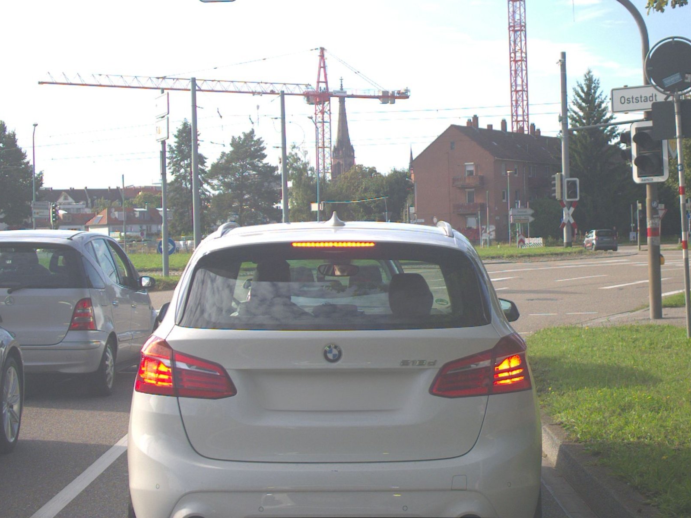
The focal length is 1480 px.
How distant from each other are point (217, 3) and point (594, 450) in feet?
49.4

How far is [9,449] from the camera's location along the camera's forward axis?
32.8 ft

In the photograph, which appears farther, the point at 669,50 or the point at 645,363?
the point at 669,50

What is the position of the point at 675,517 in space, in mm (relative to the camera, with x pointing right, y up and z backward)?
(1563, -1219, -7003)

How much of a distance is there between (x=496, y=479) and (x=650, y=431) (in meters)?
4.35

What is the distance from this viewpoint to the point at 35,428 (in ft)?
38.2

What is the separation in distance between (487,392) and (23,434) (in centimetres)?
522

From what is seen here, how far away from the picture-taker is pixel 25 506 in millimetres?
8404

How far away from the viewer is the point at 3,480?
9.23 meters

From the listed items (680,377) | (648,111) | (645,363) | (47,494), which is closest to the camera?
(47,494)

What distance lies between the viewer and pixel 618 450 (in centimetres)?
927

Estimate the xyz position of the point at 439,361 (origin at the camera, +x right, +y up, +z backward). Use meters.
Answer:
(0.37, -0.40, -5.84)

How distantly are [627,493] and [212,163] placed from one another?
209 ft

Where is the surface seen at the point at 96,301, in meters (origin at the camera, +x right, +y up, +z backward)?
(-2.26, -0.39, -13.48)

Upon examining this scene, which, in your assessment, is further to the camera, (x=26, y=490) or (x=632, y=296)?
(x=632, y=296)

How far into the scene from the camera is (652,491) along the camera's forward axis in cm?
770

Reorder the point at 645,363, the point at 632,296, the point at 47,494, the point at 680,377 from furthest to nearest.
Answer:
the point at 632,296 > the point at 645,363 > the point at 680,377 > the point at 47,494

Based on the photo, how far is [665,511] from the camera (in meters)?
7.31

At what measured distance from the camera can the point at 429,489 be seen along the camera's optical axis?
5.76 metres

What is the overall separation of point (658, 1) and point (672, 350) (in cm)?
731

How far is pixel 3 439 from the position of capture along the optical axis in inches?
391

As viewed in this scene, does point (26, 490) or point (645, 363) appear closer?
point (26, 490)

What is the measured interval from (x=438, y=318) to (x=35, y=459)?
5023 mm
